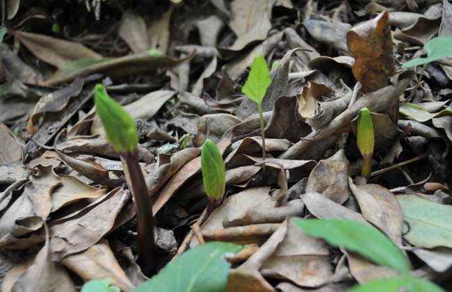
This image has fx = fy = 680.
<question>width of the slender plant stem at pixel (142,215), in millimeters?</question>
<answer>8 millimeters</answer>
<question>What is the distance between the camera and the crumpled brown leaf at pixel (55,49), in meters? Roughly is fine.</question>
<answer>0.65 meters</answer>
